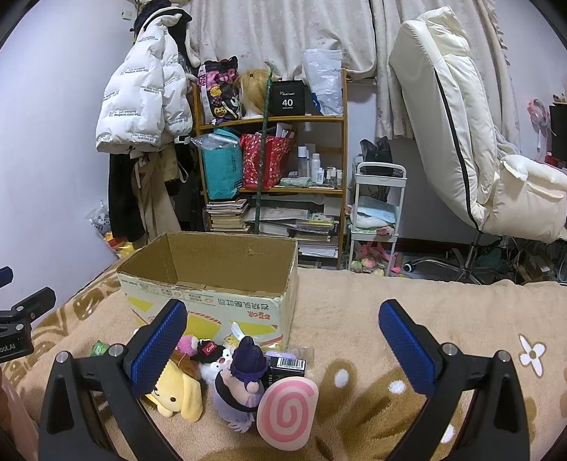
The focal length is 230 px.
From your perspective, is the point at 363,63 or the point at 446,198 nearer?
the point at 446,198

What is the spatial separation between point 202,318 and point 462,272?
111.1cm

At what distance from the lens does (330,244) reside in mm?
1114

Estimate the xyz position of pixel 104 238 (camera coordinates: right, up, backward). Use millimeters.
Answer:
(-960, -37, -943)

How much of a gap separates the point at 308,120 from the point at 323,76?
217 mm

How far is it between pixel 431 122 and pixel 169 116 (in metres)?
1.027

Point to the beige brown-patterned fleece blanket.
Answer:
(376,300)

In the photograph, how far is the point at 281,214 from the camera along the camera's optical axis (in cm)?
110.5

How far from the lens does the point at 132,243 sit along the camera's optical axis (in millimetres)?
1012

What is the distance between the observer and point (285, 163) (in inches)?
42.37

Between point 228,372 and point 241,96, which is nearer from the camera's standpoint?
point 228,372

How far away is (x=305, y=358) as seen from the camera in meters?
0.266

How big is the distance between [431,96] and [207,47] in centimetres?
115.9

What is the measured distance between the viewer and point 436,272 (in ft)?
3.283

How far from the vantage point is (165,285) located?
0.243 metres

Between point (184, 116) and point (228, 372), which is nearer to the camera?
point (228, 372)

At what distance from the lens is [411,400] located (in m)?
0.185

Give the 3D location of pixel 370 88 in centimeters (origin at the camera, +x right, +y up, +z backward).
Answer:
(45.7, 75.0, -96.9)

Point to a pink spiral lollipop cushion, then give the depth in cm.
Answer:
(288,414), 15.9 cm
